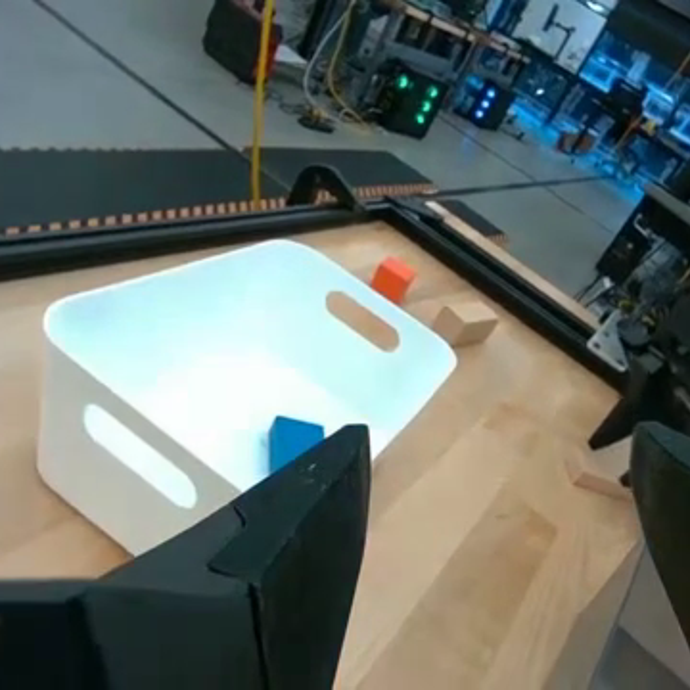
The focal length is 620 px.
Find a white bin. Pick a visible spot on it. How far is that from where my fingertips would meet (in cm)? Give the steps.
Where the fingertips would meet: pixel (495, 459), depth ~ 11.0 cm
White bin: pixel (232, 391), depth ~ 37.4 cm
Forward = object depth - fingertip depth = 37.4 - 11.0 = 26.4 cm
Right of the fingertips ~ -13.4 cm
Down from the fingertips ~ 0.6 cm
Straight-line distance = sqrt(forward**2 + right**2 + down**2) = sqrt(26.4**2 + (-13.4)**2 + 0.6**2) = 29.6 cm
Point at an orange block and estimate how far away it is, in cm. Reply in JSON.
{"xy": [391, 280], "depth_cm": 57.0}
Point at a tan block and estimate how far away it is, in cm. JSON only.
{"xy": [466, 326], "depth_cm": 56.2}
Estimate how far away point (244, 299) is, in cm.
38.5
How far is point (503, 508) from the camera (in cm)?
41.8
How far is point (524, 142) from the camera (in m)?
4.986
